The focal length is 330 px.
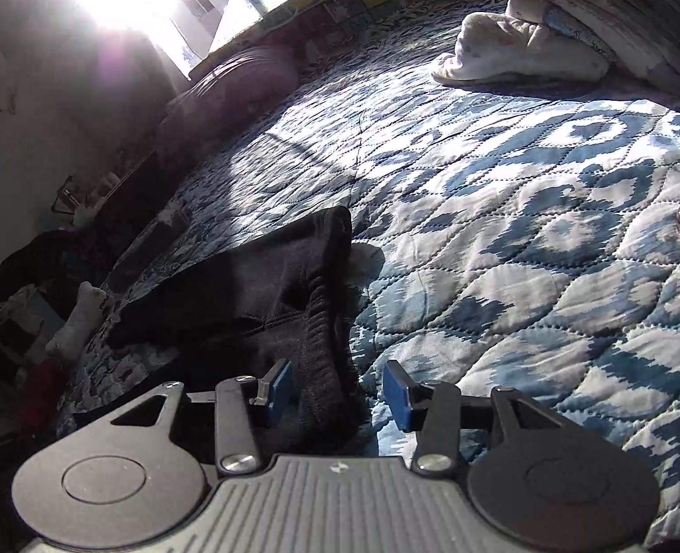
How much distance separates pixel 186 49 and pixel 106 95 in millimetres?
700

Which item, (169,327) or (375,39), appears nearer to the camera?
(169,327)

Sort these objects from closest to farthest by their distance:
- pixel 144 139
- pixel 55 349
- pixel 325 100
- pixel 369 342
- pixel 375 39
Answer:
pixel 369 342 → pixel 55 349 → pixel 325 100 → pixel 375 39 → pixel 144 139

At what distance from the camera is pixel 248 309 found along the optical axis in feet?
0.94

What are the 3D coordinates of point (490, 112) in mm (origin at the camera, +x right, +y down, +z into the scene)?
(170, -186, 315)

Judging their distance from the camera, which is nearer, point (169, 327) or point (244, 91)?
point (169, 327)

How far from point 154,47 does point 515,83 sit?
2.11m

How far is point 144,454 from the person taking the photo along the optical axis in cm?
5.1

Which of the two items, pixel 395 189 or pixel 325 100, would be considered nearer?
pixel 395 189

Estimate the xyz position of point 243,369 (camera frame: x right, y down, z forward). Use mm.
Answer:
(-76, 73, 245)

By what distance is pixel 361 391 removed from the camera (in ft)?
0.61

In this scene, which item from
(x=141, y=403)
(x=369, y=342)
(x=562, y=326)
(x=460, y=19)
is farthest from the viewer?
(x=460, y=19)

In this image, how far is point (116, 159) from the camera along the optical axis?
1956 mm

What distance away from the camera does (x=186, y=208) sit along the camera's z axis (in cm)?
67.9

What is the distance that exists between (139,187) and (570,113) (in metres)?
1.80

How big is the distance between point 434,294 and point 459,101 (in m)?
0.31

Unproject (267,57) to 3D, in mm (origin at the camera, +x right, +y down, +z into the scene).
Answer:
(-327, -1006, 1255)

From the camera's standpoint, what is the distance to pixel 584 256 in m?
0.15

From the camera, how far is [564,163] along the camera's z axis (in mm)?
207

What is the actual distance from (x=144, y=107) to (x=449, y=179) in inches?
88.85

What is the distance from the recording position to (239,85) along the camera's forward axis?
1.15 meters

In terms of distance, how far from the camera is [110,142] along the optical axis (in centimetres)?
187.0

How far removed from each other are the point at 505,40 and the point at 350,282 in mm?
359
